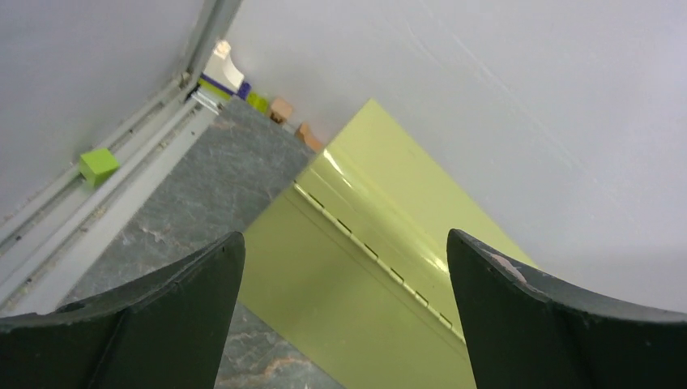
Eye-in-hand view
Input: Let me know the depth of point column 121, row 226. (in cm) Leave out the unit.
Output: 31.3
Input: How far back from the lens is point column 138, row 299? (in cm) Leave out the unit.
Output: 7.9
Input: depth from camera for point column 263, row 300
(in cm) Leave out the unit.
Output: 32.2
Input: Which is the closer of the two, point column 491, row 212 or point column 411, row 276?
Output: point column 411, row 276
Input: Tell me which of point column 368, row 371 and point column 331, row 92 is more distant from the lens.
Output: point column 331, row 92
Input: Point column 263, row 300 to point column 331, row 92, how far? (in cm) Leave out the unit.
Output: 30.0
